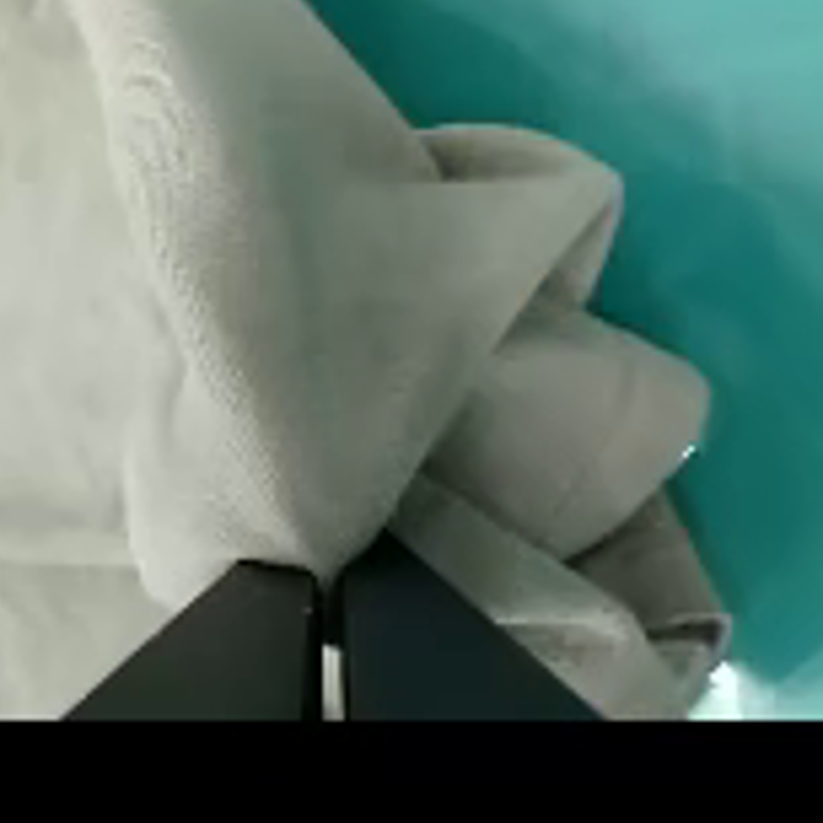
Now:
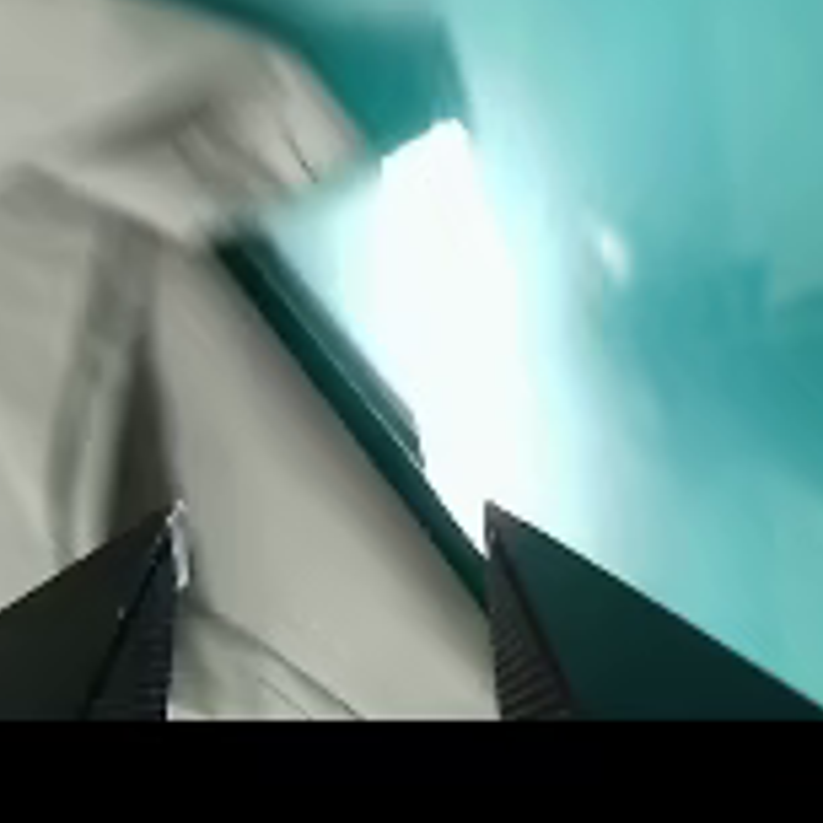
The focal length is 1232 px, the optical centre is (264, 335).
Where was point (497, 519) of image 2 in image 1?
on the gripper
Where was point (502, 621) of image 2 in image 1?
on the gripper
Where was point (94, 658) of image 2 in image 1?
on the gripper
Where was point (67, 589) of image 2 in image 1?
on the gripper
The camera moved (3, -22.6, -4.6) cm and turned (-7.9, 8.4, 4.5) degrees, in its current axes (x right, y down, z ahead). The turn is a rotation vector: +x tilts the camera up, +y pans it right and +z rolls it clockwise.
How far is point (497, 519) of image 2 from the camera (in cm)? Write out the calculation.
Same point in image 1: it moves with the camera, so can't triangulate
Estimated depth ≈ 15.9 cm
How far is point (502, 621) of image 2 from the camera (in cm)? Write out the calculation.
Same point in image 1: it moves with the camera, so can't triangulate
Estimated depth ≈ 15.6 cm
